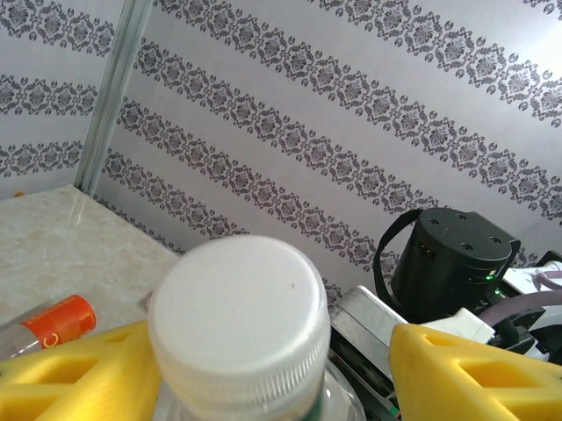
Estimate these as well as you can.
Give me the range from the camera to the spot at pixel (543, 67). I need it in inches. 21.9
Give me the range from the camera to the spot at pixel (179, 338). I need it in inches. 2.6
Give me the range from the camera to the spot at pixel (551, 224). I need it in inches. 24.1
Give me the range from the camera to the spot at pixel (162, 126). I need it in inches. 30.5
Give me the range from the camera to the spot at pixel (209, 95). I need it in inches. 28.5
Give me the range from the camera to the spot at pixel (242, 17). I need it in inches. 26.1
